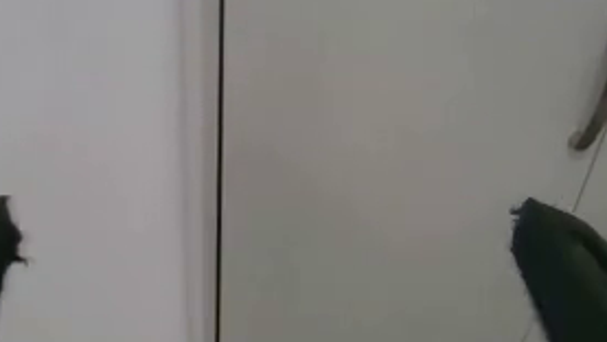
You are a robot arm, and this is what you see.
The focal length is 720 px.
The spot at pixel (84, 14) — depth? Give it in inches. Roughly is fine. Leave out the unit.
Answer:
23
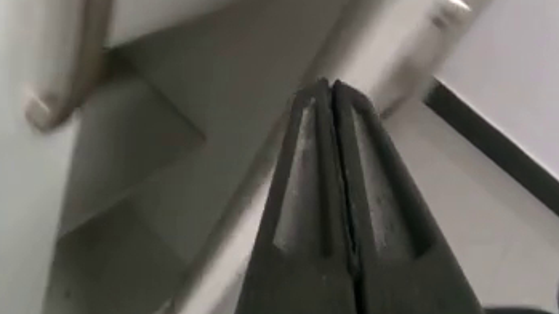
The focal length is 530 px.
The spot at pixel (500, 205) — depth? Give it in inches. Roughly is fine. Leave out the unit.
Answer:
46
